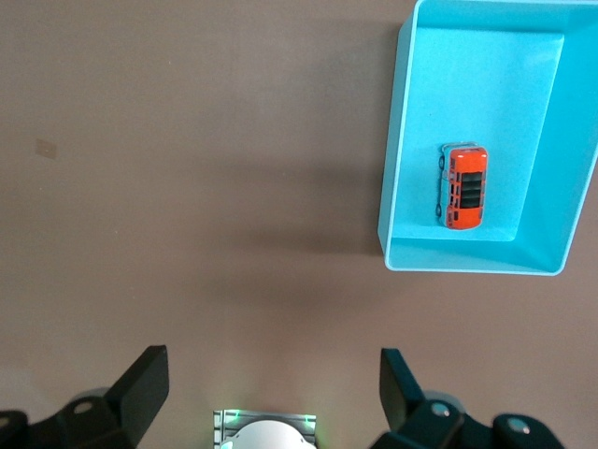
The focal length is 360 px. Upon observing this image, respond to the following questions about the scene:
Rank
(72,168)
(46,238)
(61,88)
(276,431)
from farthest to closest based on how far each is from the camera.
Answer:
(276,431)
(46,238)
(72,168)
(61,88)

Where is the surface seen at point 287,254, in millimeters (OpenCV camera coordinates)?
(-22, 46, 575)

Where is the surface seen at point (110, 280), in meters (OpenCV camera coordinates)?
(-0.313, 0.089, 0.590)

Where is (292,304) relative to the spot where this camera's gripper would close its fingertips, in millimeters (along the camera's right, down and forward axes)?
(-3, 71, 440)

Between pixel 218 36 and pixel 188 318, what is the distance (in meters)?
0.437

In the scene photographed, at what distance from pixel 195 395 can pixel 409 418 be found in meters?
0.656

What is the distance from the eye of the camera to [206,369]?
0.646 m

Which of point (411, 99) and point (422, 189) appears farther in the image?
point (422, 189)

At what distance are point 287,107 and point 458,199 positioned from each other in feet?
0.880

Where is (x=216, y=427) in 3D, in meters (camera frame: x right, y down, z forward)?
(-0.163, 0.386, 0.689)

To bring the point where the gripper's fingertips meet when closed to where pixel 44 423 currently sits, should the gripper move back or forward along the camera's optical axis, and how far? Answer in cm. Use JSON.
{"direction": "back", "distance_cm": 5.6}

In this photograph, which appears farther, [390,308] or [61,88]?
[390,308]

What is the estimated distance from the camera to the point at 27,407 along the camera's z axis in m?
0.675

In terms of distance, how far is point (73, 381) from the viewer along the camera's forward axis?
2.151 feet

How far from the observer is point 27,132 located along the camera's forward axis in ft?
1.692

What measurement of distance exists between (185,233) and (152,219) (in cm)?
5.4

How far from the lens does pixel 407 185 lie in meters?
0.541

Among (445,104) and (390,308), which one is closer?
(445,104)

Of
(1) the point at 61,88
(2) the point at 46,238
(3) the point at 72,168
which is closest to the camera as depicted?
(1) the point at 61,88

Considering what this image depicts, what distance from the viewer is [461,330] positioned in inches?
24.35

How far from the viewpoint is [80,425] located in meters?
0.099

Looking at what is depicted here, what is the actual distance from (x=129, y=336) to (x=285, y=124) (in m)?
0.449

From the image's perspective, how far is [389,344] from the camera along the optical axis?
0.628 m

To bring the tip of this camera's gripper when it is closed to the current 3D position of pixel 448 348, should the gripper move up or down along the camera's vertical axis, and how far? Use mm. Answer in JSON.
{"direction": "down", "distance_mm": 155}

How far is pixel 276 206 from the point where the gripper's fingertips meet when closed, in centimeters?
39.7

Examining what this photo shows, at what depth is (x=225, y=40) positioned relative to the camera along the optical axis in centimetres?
47.8

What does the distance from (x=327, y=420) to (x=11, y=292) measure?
0.599 meters
